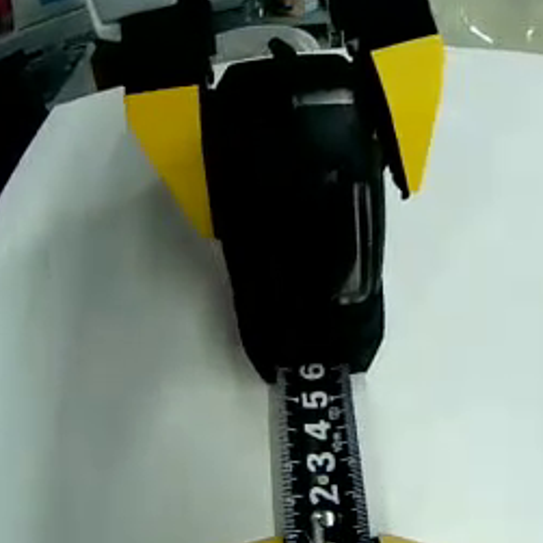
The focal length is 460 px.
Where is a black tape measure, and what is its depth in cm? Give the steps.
Position in the image: (319, 446)
Edge pixels: (282, 473), (360, 463)
Apparent size = √((360 - 282)² + (473 - 463)²) = 79 px
Actual size ≈ 2.2 cm
Distance from the camera = focal length × actual size / apparent size = 460 × 2.2 / 79 = 12.8 cm
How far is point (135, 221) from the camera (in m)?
0.20
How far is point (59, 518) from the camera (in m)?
0.13
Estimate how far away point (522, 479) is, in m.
0.14
